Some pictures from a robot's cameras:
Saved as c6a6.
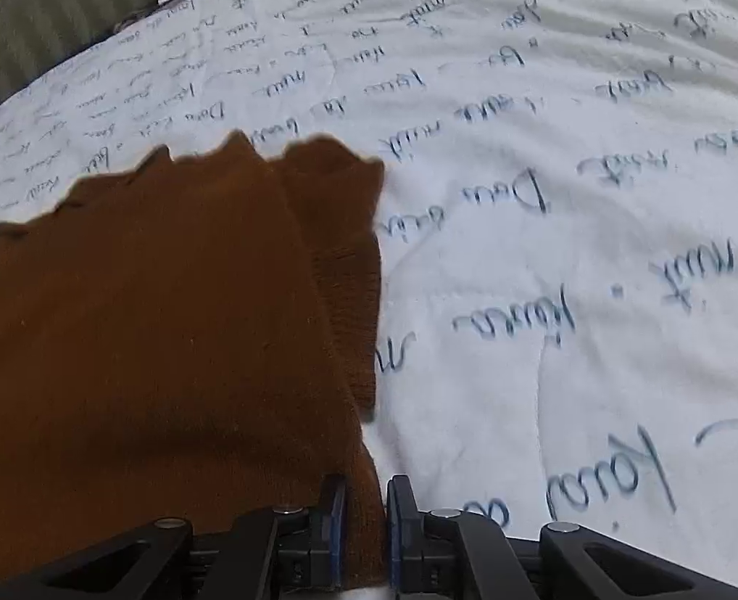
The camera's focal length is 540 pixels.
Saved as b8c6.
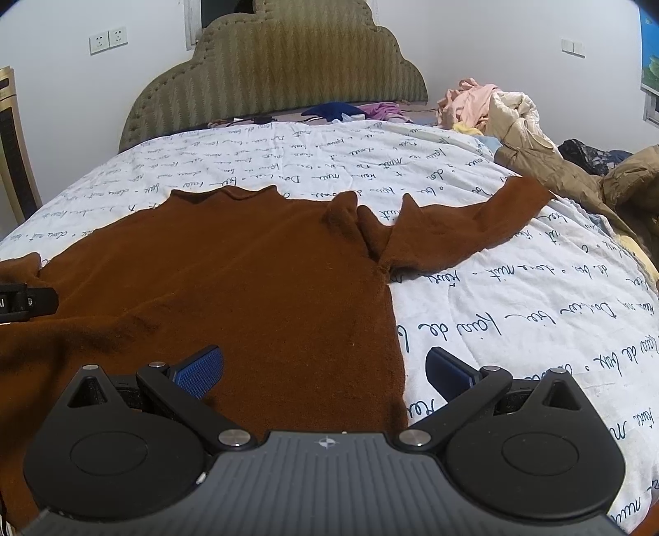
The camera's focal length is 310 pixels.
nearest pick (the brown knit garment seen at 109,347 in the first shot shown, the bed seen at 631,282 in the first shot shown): bed
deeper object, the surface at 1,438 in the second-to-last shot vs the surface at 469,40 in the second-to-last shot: surface at 469,40 in the second-to-last shot
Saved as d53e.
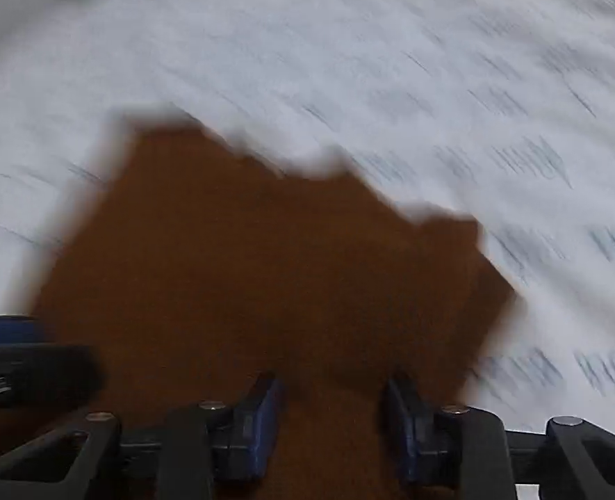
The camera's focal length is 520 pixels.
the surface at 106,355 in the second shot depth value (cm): 18.5
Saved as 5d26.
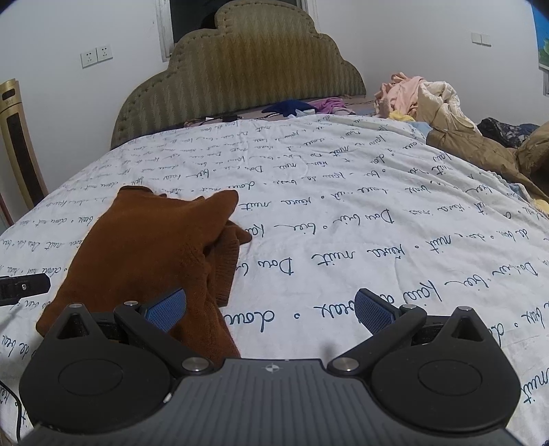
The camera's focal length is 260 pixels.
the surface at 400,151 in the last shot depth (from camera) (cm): 46.5
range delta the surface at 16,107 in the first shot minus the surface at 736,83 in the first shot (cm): 41.9
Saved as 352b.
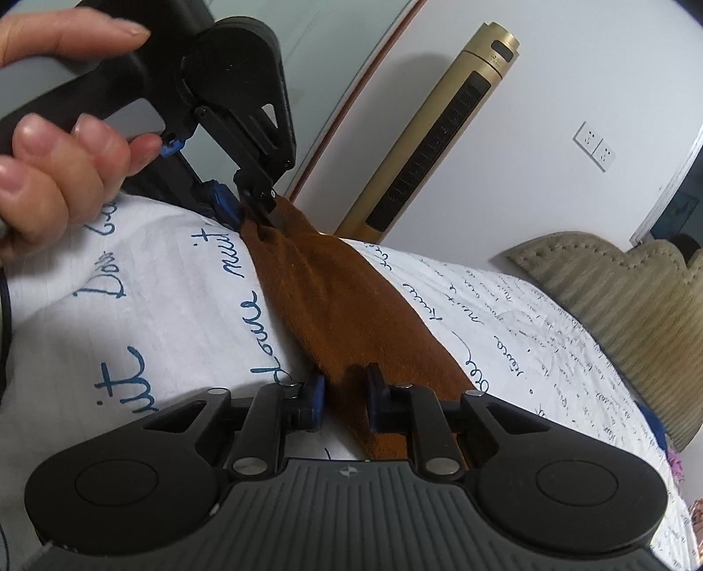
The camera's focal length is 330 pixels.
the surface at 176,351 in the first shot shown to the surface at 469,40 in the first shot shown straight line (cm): 27.3
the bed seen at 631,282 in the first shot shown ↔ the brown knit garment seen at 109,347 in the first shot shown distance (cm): 20.3
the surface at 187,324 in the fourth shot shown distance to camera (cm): 16.3
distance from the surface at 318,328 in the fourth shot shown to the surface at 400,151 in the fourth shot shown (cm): 43.4
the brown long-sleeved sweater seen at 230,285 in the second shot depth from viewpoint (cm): 25.0
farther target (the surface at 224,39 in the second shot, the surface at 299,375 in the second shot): surface at 224,39 in the second shot
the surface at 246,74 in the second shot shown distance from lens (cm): 119.3
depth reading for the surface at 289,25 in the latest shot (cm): 42.4
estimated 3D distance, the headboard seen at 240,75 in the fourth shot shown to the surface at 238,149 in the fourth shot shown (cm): 106.8
